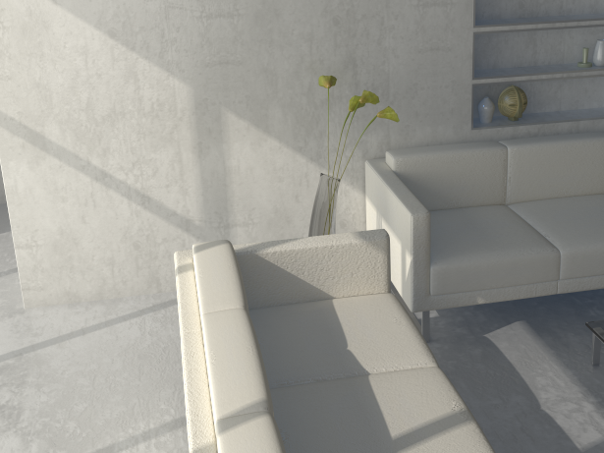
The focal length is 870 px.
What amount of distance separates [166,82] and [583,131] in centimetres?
210

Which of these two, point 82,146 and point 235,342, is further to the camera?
point 82,146

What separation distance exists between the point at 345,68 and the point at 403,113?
37 centimetres

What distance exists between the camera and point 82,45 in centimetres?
383

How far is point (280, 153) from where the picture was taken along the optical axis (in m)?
4.15

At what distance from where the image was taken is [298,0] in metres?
3.91

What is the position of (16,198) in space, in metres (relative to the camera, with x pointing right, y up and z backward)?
(-1.29, 0.13, -4.02)

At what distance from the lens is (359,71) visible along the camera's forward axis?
4071mm

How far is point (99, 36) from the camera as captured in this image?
3830mm

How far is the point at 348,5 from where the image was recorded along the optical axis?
13.0 feet

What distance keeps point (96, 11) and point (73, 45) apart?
0.18 metres

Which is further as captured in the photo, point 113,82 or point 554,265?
point 113,82

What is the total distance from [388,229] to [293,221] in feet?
1.97

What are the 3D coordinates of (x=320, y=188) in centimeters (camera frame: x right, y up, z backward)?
(8, 17, -377)

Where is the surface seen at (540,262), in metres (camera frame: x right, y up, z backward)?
(1.00, -0.15, -3.62)

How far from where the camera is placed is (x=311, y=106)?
4.09m

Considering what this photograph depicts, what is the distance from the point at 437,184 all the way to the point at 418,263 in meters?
0.66

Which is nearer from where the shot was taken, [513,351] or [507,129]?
[513,351]

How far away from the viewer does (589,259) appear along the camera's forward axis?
3654 millimetres

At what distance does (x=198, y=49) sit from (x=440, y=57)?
1.14 meters

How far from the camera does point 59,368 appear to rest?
367 centimetres

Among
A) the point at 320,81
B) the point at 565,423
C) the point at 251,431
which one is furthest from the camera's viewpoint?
the point at 320,81

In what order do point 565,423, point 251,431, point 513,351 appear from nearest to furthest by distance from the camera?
1. point 251,431
2. point 565,423
3. point 513,351
